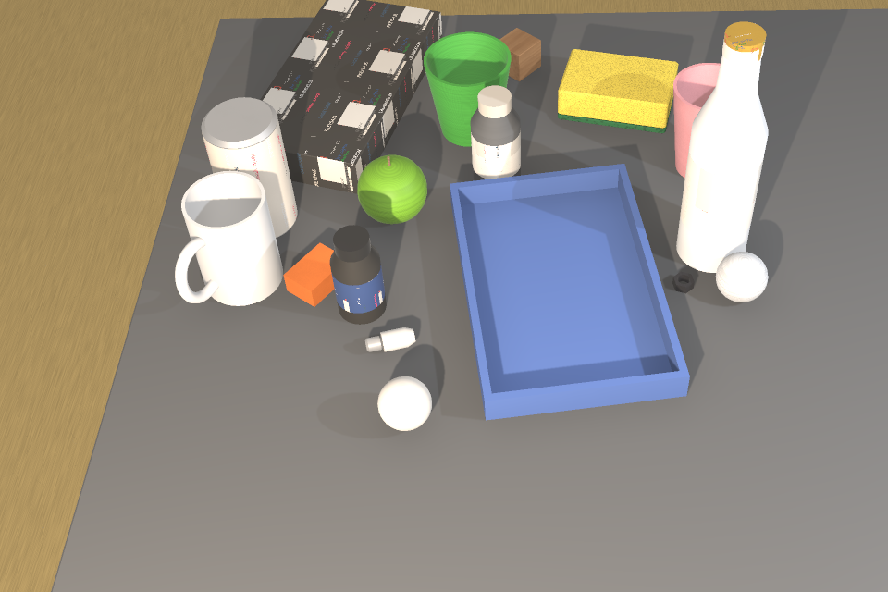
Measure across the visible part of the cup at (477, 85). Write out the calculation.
Physical size ≈ 7.3 cm
Edges: (432, 98), (507, 78)
Apparent size = sqrt((507 - 432)^2 + (98 - 78)^2) = 78 px
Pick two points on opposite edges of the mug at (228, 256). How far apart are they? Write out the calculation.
Physical size ≈ 11.6 cm
Edges: (228, 171), (228, 304)
Apparent size = 304 - 171 = 133 px
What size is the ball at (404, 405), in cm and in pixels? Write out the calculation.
Physical size ≈ 4.1 cm
Edges: (404, 376), (404, 430)
Apparent size = 430 - 376 = 54 px
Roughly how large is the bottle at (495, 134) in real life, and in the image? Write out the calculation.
Physical size ≈ 8.7 cm
Edges: (495, 85), (495, 178)
Apparent size = 178 - 85 = 93 px
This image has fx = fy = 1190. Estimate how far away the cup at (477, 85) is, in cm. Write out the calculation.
Depth = focal length * physical size / apparent size = 1190 * 7.3 / 78 = 111.4 cm
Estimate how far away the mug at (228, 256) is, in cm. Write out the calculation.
Depth = focal length * physical size / apparent size = 1190 * 11.6 / 133 = 103.8 cm
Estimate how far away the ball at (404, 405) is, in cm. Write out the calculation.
Depth = focal length * physical size / apparent size = 1190 * 4.1 / 54 = 90.4 cm
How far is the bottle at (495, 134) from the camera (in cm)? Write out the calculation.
Depth = focal length * physical size / apparent size = 1190 * 8.7 / 93 = 111.3 cm
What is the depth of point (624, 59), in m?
1.179
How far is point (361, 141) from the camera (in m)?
1.117
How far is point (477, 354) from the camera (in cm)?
95.8
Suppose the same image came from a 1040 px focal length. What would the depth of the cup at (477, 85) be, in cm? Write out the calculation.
Depth = focal length * physical size / apparent size = 1040 * 7.3 / 78 = 97.3 cm
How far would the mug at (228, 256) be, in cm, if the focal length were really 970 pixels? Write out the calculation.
Depth = focal length * physical size / apparent size = 970 * 11.6 / 133 = 84.6 cm
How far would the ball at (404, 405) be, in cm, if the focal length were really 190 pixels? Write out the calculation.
Depth = focal length * physical size / apparent size = 190 * 4.1 / 54 = 14.4 cm
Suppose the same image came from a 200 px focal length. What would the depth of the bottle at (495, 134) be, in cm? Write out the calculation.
Depth = focal length * physical size / apparent size = 200 * 8.7 / 93 = 18.7 cm
